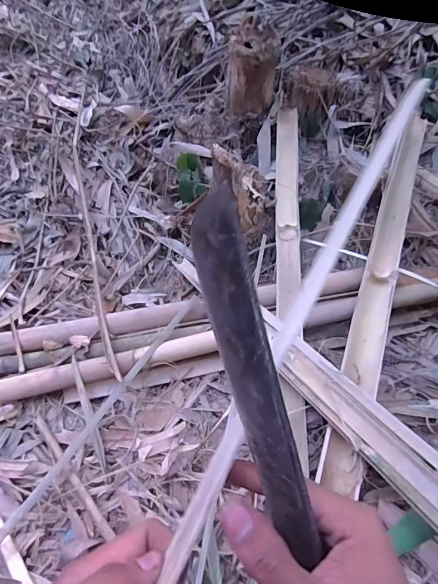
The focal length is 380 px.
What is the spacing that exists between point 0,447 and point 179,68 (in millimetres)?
1303

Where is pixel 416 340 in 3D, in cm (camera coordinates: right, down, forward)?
(41.1, 10.1, 80.0)

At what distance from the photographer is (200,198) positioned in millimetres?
1008

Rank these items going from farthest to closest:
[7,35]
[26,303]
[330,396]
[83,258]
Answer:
[7,35], [83,258], [26,303], [330,396]

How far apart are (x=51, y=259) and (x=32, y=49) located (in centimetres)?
111.1

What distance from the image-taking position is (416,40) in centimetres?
108.5

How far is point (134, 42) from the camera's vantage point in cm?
143.1

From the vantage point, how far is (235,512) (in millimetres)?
187

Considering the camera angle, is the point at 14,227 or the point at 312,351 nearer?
the point at 312,351

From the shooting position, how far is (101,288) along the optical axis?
0.885 m

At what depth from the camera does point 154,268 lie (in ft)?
3.083

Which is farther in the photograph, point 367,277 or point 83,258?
point 83,258

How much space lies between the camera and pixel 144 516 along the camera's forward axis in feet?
1.952

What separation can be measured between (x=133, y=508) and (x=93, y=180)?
84.6 centimetres

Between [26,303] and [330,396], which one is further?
[26,303]

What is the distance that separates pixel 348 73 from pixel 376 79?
7.7cm

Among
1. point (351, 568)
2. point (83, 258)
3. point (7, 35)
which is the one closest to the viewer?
point (351, 568)

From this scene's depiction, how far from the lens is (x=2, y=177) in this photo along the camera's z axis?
3.576 ft

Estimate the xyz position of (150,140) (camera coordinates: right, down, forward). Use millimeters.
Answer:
(-219, -481, 1222)

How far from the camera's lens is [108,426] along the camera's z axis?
0.702 m

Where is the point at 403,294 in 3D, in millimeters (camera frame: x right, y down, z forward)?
(377, 5, 784)

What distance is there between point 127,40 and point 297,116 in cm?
86.6

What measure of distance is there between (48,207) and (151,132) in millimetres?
411
